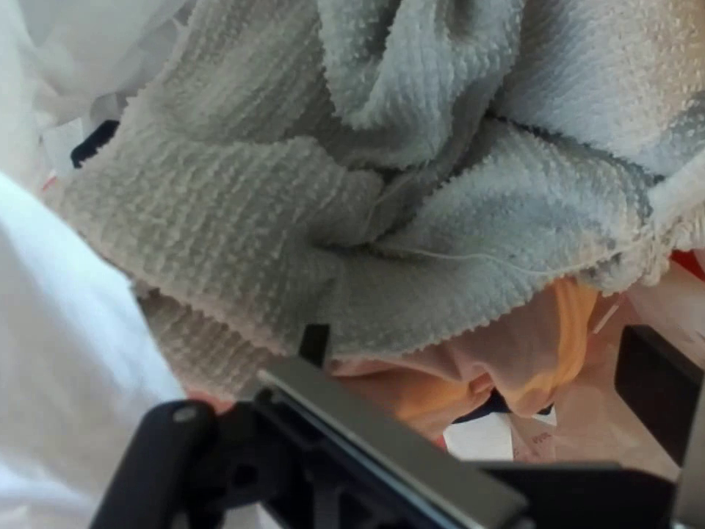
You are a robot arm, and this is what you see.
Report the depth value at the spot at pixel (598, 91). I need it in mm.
162
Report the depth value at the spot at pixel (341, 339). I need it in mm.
161
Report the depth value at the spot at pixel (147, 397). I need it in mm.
132
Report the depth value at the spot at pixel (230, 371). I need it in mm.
157
